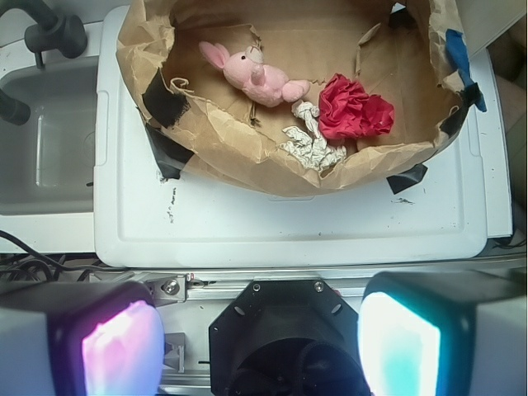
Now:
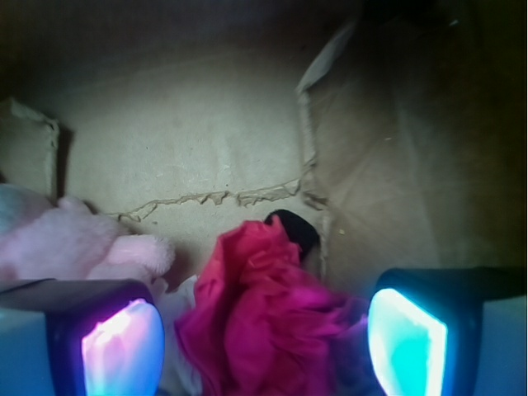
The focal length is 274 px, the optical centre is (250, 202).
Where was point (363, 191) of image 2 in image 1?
[377, 91]
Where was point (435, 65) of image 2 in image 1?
[413, 47]
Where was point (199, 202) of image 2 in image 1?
[311, 83]
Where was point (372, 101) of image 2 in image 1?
[386, 58]
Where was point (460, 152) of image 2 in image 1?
[419, 82]
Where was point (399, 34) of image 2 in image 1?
[402, 34]
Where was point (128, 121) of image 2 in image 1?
[287, 47]
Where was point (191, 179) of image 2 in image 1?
[310, 74]
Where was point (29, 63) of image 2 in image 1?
[247, 14]
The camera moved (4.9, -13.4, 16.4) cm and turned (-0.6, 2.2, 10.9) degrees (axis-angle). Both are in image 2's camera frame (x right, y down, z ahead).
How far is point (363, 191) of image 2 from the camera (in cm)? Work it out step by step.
In image 1: (377, 91)
Lens distortion: small
Without the rotation = (377, 91) rotated by (0.6, -2.2, -10.9) degrees = (342, 69)
Parallax in y = 69 - 191 = -122 px
Pixels from centre = 69 - 202 = -133 px
Depth = (focal length * move down - pixels from centre * move ahead) / parallax = (274 * (-13.4) - (-133) * 16.4) / (-122) = (-3671.6 - (-2181.2)) / (-122) = -1490.4 / (-122) = 12.2 cm
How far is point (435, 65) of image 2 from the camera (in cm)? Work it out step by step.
In image 1: (413, 47)
Lens distortion: too large to triangulate
Depth ~ 10.5 cm
